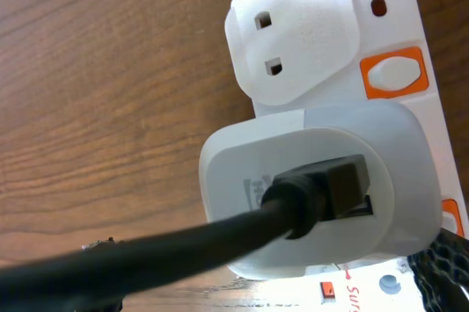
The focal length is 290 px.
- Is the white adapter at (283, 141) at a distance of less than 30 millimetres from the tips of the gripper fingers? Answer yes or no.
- No.
